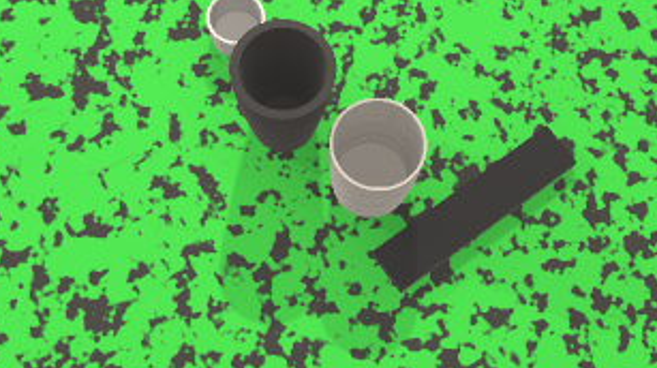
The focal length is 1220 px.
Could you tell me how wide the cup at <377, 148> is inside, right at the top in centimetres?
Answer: 4.4
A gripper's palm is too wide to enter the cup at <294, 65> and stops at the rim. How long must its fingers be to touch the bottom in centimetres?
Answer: 7.1
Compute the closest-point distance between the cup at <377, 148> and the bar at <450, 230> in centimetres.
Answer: 1.1
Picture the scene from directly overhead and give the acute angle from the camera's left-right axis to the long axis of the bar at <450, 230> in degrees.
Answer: 37
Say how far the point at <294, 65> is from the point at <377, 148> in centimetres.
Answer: 6.4
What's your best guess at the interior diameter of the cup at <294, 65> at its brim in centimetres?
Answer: 4.2
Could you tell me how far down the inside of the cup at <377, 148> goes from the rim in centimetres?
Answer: 5.6
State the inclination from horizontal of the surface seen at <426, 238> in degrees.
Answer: 0
